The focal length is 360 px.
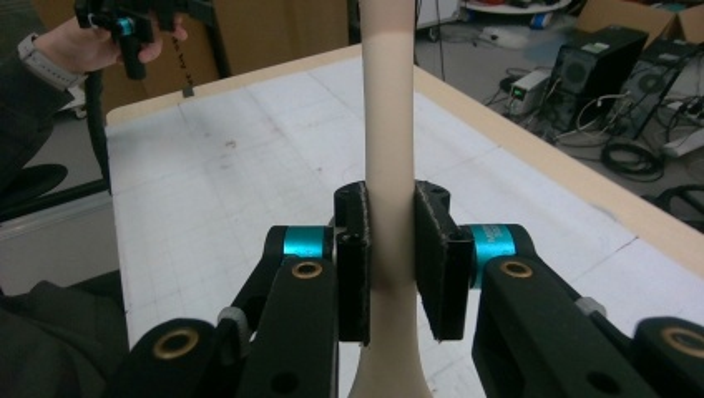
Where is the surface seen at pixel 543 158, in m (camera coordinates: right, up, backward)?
(0.271, 0.056, -0.508)

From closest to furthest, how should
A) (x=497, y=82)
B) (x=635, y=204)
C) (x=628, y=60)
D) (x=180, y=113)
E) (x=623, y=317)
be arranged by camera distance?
1. (x=623, y=317)
2. (x=635, y=204)
3. (x=180, y=113)
4. (x=628, y=60)
5. (x=497, y=82)

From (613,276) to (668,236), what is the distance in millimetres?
102

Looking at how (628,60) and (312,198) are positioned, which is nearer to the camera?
(312,198)

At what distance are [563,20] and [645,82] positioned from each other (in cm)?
156.7

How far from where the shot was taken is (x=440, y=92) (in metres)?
0.657

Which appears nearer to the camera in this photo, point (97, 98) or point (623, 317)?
point (623, 317)

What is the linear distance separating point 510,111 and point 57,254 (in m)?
1.959

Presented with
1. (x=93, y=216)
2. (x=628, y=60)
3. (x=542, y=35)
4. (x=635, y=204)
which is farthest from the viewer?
(x=542, y=35)

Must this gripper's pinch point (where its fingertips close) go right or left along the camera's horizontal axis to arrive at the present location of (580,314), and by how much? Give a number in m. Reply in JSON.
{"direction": "right", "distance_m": 0.026}

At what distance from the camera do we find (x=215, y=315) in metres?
0.343

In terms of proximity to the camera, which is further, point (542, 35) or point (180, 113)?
point (542, 35)

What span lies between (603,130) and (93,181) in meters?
2.180

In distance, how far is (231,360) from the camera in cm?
5.7

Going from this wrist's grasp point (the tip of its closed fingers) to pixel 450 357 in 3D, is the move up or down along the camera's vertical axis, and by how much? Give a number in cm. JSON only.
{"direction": "down", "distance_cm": 13.0}

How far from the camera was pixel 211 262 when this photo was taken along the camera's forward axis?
0.389m

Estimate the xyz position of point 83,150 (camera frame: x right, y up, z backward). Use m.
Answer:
(-1.217, 0.219, -1.627)

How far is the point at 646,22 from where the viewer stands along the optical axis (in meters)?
1.973

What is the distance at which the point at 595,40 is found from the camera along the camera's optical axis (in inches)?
60.39

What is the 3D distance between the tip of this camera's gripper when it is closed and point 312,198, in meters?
0.351

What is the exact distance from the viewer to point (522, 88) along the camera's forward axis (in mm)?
1680

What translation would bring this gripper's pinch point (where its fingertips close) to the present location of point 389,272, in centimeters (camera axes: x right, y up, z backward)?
(0.1, -1.3, 1.7)

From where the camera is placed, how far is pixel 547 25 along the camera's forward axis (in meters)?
2.625

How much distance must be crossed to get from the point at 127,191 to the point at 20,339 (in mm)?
199

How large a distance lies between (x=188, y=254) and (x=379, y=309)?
35.8 cm

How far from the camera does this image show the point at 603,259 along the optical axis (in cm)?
37.4

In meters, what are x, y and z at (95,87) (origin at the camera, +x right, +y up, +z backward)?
(-0.367, 0.160, -0.513)
